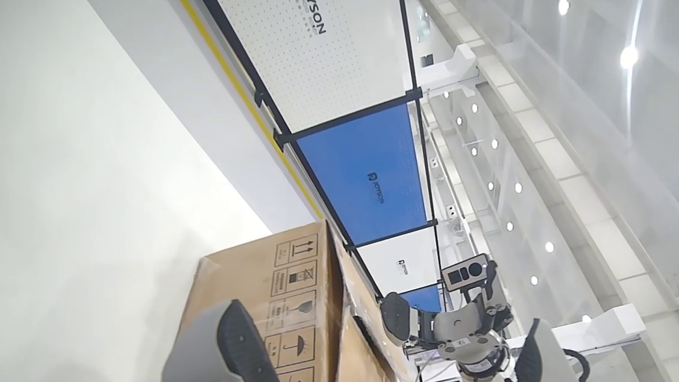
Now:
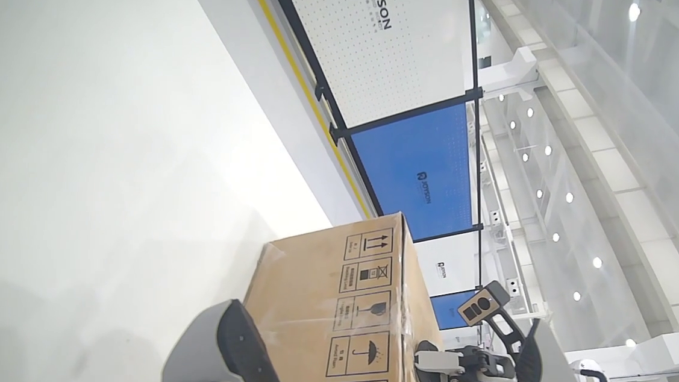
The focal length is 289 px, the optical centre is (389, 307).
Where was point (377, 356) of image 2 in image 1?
[305, 347]
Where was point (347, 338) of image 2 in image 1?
[278, 335]
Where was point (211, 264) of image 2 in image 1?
[145, 283]
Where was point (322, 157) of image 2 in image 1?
[268, 165]
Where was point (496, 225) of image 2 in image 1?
[453, 219]
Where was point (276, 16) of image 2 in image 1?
[207, 24]
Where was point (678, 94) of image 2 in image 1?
[610, 82]
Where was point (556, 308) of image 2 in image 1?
[516, 293]
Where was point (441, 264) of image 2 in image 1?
[401, 261]
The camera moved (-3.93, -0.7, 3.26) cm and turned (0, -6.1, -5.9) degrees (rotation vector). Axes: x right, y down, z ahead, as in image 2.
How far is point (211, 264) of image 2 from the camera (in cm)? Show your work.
Same point in image 1: (145, 283)
Lens distortion: too large to triangulate
Depth ≈ 25.1 cm
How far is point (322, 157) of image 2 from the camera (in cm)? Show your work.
Same point in image 1: (268, 165)
Lens distortion: small
With the camera's turn undone = (268, 165) rotated by (0, 6.1, 5.9) degrees = (317, 160)
Shift in x = 317 − 322 = -5 px, too small to triangulate
Depth ≈ 201.6 cm
